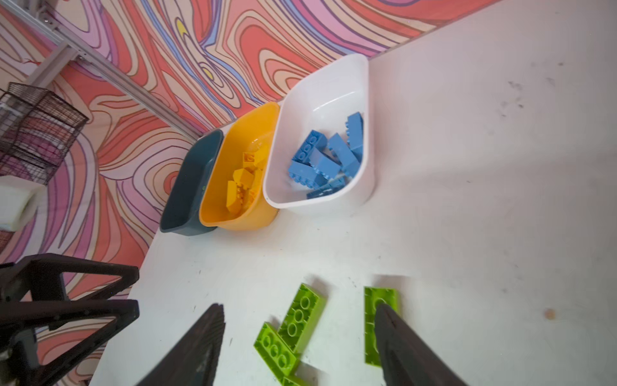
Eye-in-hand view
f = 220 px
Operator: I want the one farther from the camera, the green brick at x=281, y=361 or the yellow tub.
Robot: yellow tub
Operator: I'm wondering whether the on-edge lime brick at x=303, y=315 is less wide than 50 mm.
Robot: Yes.
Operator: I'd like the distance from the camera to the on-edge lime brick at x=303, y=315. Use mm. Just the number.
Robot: 256
